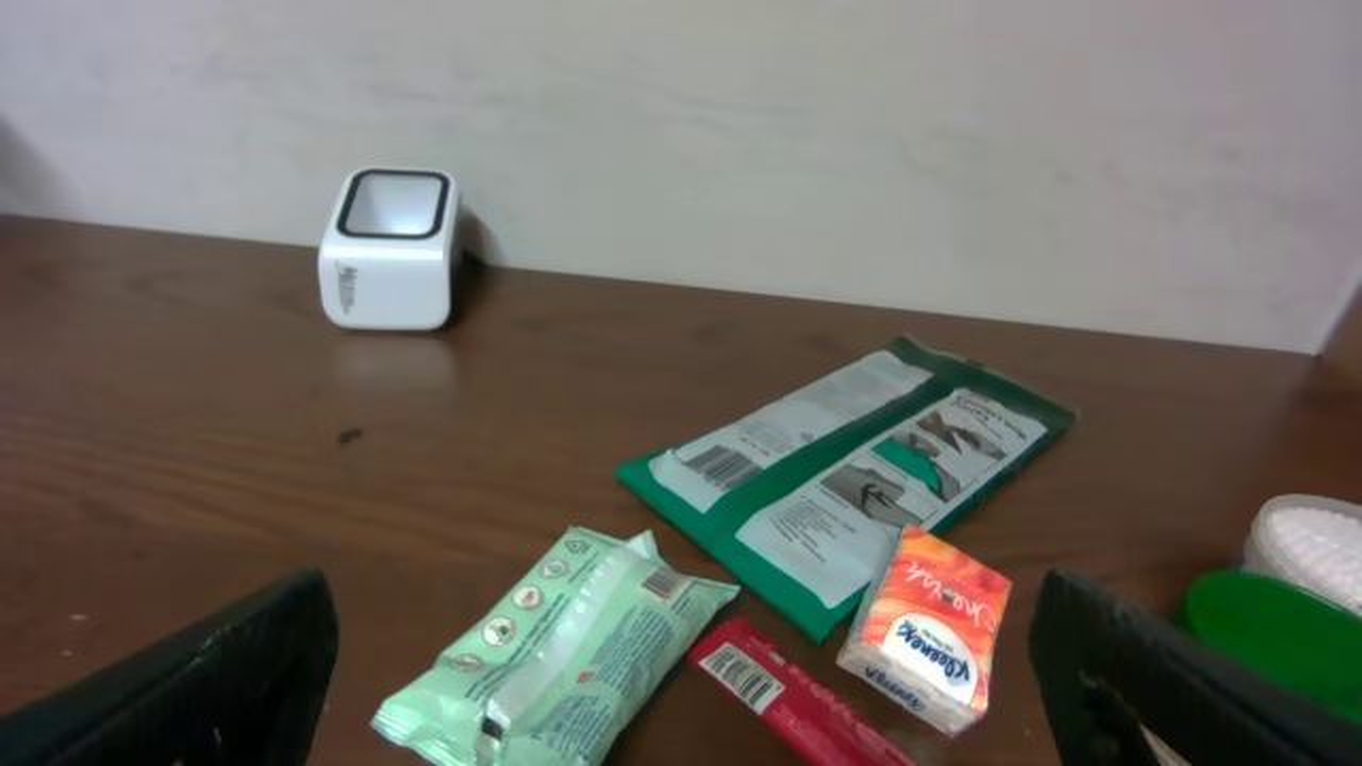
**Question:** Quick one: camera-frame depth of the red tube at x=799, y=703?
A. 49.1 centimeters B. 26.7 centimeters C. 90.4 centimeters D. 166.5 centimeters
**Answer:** B

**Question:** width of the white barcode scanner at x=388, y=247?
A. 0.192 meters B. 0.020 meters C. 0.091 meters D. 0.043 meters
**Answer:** C

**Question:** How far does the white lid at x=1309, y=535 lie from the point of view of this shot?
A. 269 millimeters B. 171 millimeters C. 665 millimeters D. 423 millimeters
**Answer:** A

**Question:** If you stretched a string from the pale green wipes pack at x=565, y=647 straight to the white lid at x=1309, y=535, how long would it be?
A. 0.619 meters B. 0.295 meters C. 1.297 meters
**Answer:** B

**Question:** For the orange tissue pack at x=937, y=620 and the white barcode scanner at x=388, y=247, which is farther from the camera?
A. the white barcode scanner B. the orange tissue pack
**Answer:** A

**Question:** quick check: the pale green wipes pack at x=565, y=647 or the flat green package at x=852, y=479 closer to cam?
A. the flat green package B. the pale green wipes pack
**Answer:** B

